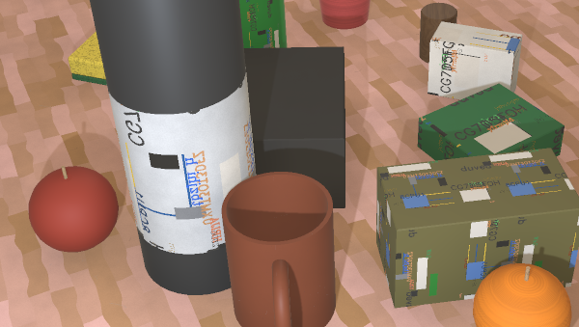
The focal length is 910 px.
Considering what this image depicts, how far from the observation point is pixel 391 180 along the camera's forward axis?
0.611 meters

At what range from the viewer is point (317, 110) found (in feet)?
2.261

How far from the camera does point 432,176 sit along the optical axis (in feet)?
2.012

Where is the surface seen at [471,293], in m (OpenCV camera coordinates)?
(0.124, 0.089, 0.617)

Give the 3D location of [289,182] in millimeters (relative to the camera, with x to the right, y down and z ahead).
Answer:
(0, 13, 601)

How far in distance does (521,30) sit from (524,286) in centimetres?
41.3

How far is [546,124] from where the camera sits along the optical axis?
0.721m

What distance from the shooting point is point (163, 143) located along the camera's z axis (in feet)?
1.822

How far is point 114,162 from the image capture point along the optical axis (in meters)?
0.763

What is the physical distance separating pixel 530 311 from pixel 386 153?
0.239 meters

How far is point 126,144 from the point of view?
22.58 inches

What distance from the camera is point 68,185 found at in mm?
648

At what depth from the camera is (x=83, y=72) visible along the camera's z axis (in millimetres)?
857

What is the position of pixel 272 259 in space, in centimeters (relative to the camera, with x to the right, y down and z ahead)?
(-1.0, 5.9, 55.3)
